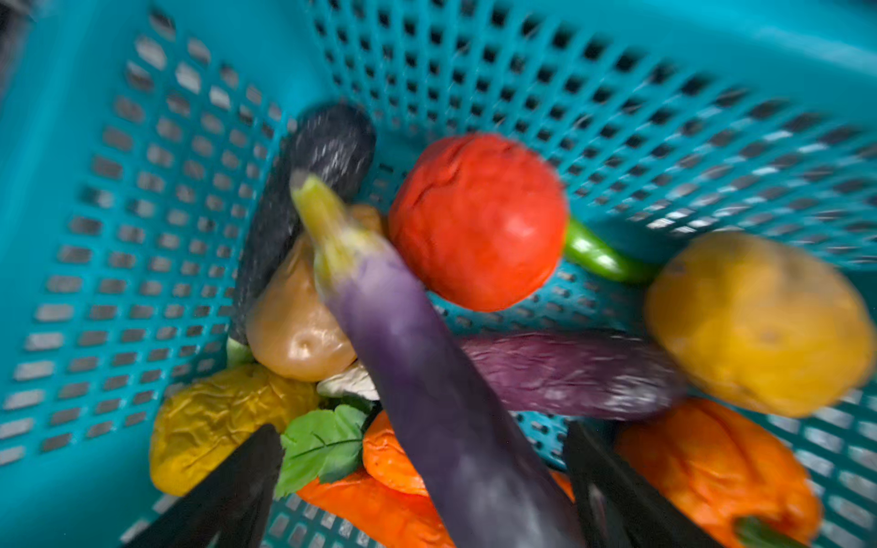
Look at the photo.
If paint floods the photo upward from the bottom, does the purple eggplant stay clear of it longer than the red tomato located at [478, 223]?

No

Ranking the objects by how close they appear to the image's bottom edge, closest first, does the red tomato located at [478, 223] rank above the purple eggplant?

No

